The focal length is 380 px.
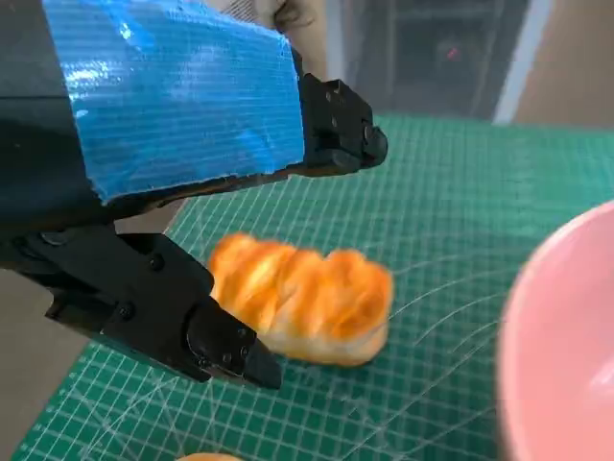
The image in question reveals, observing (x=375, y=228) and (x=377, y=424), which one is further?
(x=375, y=228)

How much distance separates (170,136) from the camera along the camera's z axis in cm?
6.2

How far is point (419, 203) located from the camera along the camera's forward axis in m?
0.283

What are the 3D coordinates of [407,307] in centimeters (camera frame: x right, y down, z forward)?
(6.2, 4.5, 22.8)

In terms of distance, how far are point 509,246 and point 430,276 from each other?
59mm

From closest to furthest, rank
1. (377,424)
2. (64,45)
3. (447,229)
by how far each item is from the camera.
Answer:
1. (64,45)
2. (377,424)
3. (447,229)

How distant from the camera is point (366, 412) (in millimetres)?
192

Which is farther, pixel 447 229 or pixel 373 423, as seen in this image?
pixel 447 229

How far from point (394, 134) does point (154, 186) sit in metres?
0.310

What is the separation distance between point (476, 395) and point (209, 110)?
0.193 m

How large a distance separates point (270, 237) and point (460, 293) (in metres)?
0.135

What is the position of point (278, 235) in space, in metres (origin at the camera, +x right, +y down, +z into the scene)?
(-0.020, 0.002, 0.278)

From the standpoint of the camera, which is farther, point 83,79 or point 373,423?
point 373,423

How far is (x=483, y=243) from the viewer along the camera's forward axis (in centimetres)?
25.2

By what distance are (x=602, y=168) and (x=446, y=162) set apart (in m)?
0.114

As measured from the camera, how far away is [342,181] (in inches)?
12.12

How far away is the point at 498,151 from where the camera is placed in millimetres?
311

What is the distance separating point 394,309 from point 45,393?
212 mm

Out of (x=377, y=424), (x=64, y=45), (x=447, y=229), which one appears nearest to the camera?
(x=64, y=45)

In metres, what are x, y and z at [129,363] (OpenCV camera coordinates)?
(-0.105, 0.078, 0.223)

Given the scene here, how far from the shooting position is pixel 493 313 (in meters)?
0.219

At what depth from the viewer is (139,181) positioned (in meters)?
0.060

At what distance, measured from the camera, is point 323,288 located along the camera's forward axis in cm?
19.4
